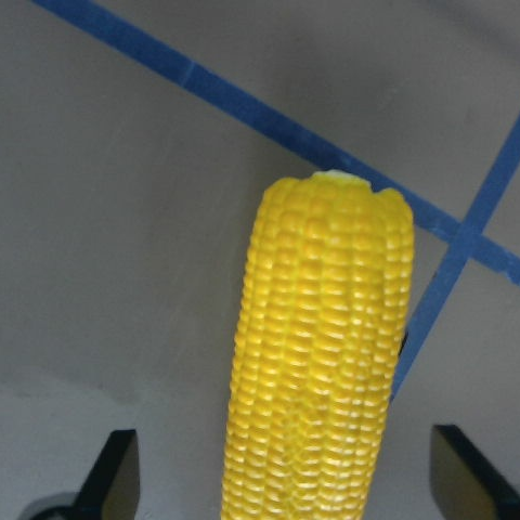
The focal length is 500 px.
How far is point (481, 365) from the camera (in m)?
0.203
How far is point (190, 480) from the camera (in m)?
0.187
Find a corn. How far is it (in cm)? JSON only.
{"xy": [323, 303], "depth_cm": 14.2}
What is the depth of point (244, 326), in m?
0.157
